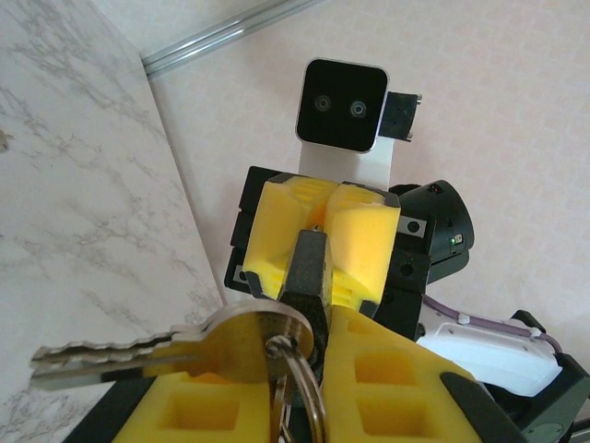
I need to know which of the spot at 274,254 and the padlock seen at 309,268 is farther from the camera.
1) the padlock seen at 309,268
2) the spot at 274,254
2) the spot at 274,254

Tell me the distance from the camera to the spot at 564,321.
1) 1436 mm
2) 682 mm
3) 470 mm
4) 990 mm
2) 682 mm

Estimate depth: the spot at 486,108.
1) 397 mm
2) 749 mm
2) 749 mm

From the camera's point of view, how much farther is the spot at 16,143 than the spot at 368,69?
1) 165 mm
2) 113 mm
1) 165 mm

